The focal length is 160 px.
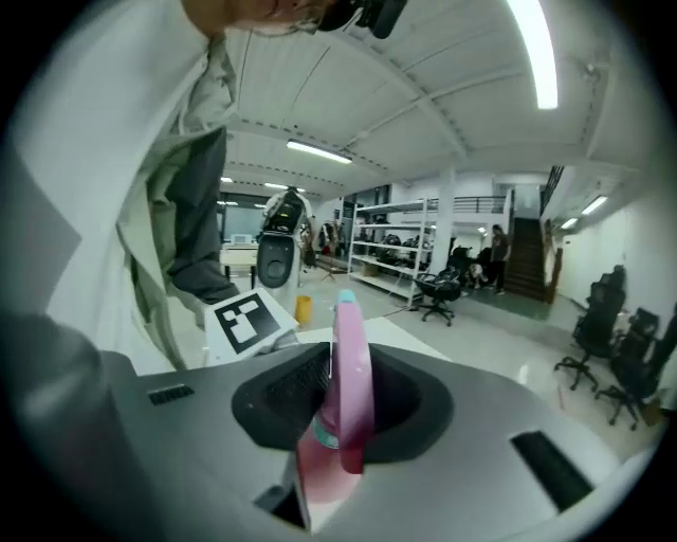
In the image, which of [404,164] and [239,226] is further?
[239,226]

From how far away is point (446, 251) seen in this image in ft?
8.466

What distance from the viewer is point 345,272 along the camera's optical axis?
4629 millimetres

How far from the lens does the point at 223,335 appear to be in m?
0.122

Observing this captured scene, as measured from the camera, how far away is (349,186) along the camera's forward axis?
4618 millimetres

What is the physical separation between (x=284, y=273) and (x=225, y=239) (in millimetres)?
4560

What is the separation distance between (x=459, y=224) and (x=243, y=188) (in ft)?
21.598

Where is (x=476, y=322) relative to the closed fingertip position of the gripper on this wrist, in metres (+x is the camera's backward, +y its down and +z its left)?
(-1.984, 0.854, -2.221)

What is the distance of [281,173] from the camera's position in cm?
382.5

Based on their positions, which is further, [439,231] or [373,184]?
[373,184]

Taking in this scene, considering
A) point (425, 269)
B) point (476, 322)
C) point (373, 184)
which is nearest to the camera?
point (476, 322)

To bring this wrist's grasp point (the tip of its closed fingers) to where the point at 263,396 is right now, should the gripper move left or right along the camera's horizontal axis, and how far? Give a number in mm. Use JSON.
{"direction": "left", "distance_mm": 21}

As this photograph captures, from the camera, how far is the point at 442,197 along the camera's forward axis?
2.572 metres

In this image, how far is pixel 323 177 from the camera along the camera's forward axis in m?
4.134

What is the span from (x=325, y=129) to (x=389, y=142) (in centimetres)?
111.8

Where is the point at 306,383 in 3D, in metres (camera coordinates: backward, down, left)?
(-0.065, 0.055, 0.017)

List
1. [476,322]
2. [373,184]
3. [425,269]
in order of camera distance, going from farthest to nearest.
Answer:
1. [373,184]
2. [425,269]
3. [476,322]

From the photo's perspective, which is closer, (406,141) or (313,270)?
(406,141)

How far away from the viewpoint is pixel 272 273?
51.19 inches

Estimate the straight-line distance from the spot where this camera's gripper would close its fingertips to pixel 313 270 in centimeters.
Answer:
455.6

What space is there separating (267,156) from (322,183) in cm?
189.7

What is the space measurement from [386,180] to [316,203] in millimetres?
2680

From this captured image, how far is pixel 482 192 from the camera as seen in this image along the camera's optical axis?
3.166 meters

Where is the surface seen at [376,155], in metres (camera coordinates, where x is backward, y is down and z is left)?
(-2.818, -2.270, -0.696)

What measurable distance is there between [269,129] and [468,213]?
16.217 ft

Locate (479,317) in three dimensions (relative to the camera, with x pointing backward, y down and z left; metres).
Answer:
(-2.218, 0.873, -2.413)

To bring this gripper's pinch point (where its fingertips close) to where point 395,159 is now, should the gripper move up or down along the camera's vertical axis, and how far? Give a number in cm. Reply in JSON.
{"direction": "up", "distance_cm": 229.3}
